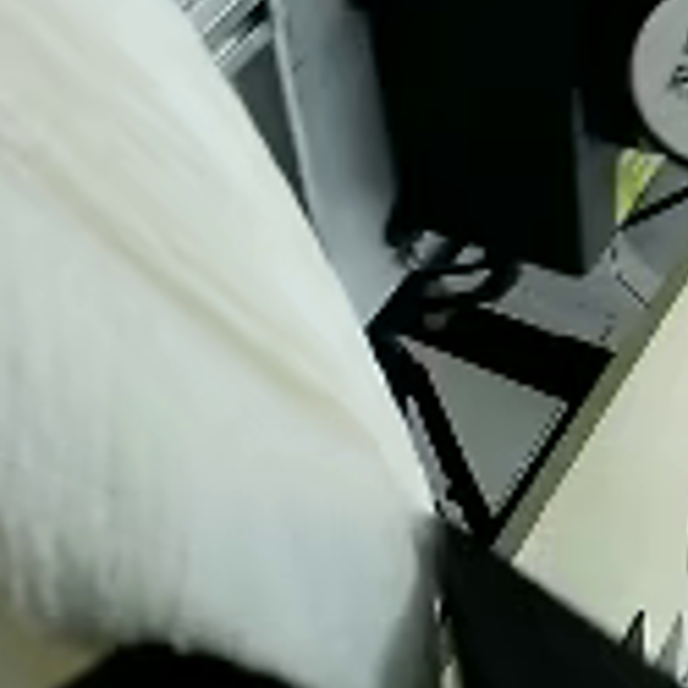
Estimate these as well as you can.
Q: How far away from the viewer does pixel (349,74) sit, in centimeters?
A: Around 44.6cm.
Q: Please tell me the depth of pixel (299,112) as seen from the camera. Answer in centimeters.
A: Around 42.6cm.
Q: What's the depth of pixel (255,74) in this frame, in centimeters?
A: Around 39.9cm.
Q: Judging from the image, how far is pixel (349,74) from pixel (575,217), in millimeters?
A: Around 99mm.
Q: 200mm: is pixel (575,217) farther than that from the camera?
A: Yep.
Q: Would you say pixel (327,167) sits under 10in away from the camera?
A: Nope.
